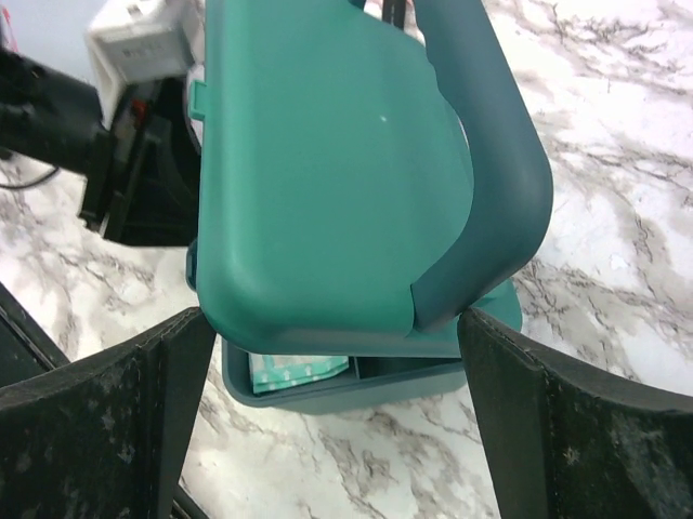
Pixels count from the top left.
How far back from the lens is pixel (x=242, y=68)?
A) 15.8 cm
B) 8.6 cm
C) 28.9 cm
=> A
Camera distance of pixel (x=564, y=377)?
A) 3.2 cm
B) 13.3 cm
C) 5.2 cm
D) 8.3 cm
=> D
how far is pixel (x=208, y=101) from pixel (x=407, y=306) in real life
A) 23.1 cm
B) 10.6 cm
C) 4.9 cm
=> B
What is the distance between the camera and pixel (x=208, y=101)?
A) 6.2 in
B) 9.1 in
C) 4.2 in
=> A
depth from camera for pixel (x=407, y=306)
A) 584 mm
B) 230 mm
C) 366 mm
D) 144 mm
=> D
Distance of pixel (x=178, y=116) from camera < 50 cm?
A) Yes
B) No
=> A
